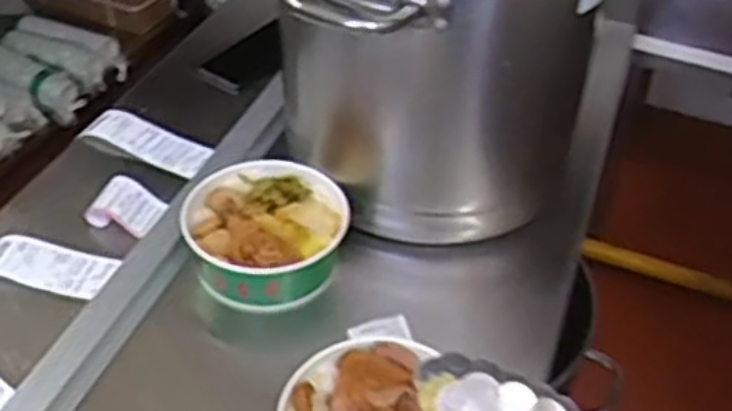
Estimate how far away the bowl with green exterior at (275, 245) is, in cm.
90.3
